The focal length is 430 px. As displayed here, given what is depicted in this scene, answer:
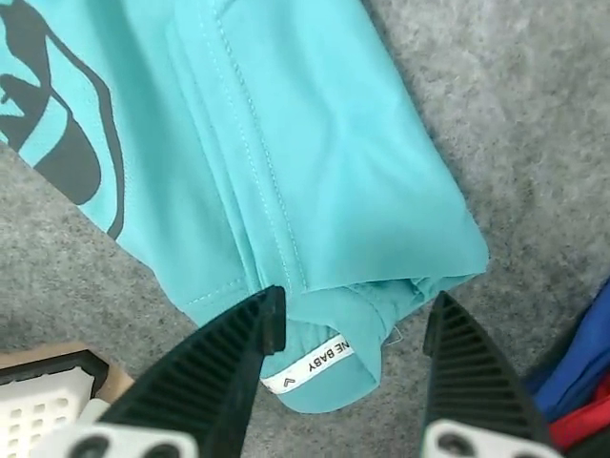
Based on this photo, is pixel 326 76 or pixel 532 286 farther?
pixel 532 286

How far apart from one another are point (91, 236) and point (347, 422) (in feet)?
0.510

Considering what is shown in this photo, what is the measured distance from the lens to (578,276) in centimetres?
20.5

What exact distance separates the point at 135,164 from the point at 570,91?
17.6 centimetres

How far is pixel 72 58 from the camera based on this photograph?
6.14 inches

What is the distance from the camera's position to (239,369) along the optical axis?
0.317 ft

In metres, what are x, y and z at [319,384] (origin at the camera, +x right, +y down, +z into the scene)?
(0.002, 0.069, 0.192)

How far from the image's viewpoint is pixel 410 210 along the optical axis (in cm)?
17.2

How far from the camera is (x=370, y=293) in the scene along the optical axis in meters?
0.183

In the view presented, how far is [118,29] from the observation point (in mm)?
155

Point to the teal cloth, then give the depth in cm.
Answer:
(315,172), 17.3 cm

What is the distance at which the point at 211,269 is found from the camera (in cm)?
18.1

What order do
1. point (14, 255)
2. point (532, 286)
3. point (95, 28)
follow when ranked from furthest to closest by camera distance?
point (532, 286), point (14, 255), point (95, 28)

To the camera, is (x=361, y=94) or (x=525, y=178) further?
(x=525, y=178)

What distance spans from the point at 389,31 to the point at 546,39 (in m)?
0.062

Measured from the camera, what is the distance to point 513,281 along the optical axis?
205 millimetres

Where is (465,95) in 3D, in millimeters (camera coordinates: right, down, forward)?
(60, -53, 173)

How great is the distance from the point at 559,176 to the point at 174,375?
176 mm
